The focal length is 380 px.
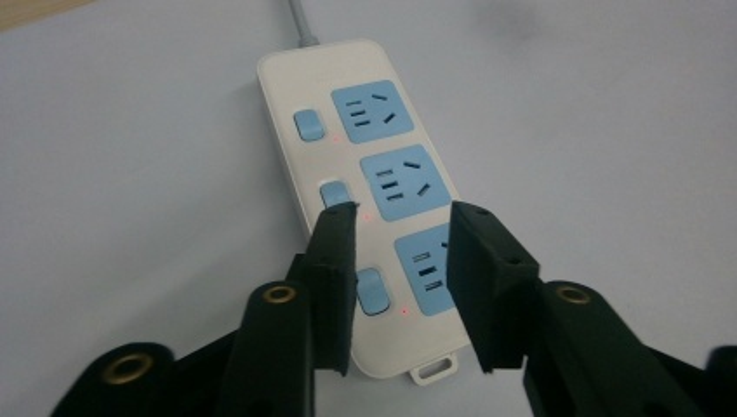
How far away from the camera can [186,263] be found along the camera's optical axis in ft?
0.572

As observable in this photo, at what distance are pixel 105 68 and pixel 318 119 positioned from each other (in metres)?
0.136

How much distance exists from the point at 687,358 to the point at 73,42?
1.233 ft

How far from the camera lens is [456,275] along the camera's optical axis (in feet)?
0.318

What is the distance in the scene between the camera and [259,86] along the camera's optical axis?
191mm

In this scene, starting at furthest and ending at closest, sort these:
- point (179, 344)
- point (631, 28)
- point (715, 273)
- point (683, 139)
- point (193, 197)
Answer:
1. point (631, 28)
2. point (683, 139)
3. point (715, 273)
4. point (193, 197)
5. point (179, 344)

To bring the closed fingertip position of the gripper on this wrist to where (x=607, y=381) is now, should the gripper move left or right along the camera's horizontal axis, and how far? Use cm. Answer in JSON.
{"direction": "right", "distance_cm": 2.3}

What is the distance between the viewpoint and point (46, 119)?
19.6 centimetres

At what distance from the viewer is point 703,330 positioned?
0.196 m

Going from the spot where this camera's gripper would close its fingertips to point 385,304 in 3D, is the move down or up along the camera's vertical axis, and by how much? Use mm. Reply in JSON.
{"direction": "down", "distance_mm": 30}

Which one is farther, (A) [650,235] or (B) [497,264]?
(A) [650,235]

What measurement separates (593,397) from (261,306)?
0.053 m

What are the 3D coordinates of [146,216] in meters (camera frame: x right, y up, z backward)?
(-0.107, -0.004, -0.181)

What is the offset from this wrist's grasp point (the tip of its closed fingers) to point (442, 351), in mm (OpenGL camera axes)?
(19, -48, -31)

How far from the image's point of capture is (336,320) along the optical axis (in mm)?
77

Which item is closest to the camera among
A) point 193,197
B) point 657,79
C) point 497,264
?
point 497,264

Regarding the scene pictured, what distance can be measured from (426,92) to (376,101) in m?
0.061

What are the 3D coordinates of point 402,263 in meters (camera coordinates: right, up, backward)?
(0.014, -0.023, -0.156)

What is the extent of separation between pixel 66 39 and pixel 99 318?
0.555ft

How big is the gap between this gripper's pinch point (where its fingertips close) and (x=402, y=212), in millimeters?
53

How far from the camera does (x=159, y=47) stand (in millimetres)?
224

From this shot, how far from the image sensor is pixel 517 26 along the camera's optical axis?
27.6cm

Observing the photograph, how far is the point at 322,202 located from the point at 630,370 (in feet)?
0.419

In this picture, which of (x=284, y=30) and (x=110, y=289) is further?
(x=284, y=30)

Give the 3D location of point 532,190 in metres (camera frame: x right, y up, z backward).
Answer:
(0.095, 0.011, -0.218)

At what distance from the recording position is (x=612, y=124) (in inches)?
9.76

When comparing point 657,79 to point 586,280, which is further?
point 657,79
